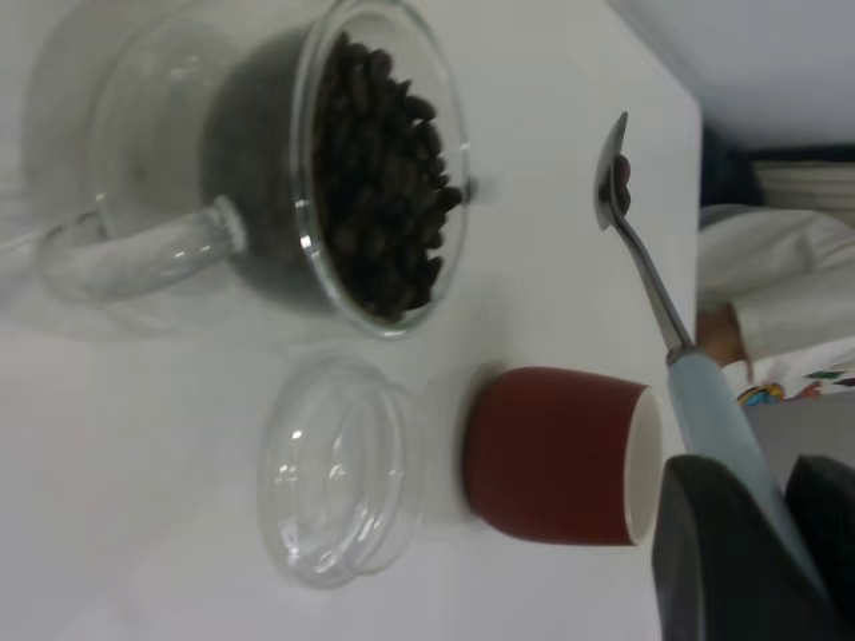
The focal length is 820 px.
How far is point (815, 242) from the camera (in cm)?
104.5
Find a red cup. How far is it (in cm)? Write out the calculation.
Position in the image: (563, 457)
Edge pixels: (552, 542), (574, 371)
Size in pixels = sqrt((574 - 552)^2 + (542 - 371)^2) = 172 px
Real size ≈ 8.9 cm
Distance = focal length * real size / size in pixels = 820 * 8.9 / 172 = 42.4 cm
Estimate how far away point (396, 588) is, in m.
0.38
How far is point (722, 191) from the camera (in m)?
1.06
